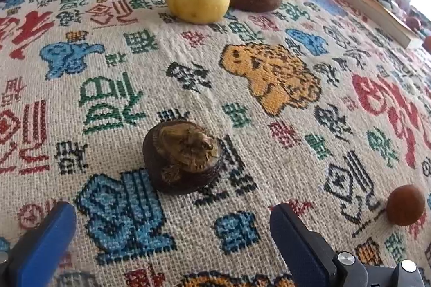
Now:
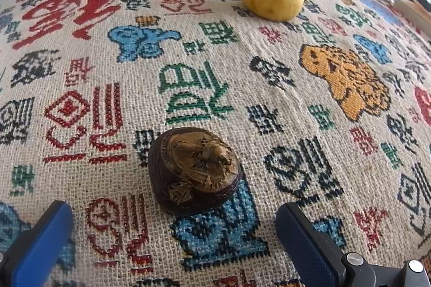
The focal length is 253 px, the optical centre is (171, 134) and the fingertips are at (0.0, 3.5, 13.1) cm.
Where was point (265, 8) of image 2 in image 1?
[188, 13]
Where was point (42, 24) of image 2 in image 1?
out of view
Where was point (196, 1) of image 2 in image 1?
[125, 11]
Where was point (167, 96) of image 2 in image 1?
[85, 108]
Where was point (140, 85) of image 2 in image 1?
[63, 100]
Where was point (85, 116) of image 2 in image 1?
[16, 132]
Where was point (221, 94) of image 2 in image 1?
[135, 102]
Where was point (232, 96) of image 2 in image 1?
[145, 103]
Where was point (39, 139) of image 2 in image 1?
out of view
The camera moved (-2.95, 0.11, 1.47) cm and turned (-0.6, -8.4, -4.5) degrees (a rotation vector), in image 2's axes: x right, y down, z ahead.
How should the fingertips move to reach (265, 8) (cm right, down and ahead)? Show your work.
Same point in image 1: (188, 13)
Lens distortion: too large to triangulate
Estimated depth: about 20.7 cm
Right of the camera: about 8.9 cm
Down from the camera: about -12.0 cm
Offset = (right, down, depth) - fingertips = (8.9, -12.0, 20.7) - (0.0, 3.5, 13.1) = (8.9, -15.5, 7.6) cm
If I closed now, would that point be between the fingertips? no
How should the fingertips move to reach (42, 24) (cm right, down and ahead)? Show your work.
Same point in image 1: out of view, so can't triangulate
Estimated depth: about 22.6 cm
Right of the camera: about -13.7 cm
Down from the camera: about -11.8 cm
Offset = (right, down, depth) - fingertips = (-13.7, -11.8, 22.6) - (0.0, 3.5, 13.1) = (-13.7, -15.3, 9.5) cm
If I closed now, would that point be between the fingertips? no
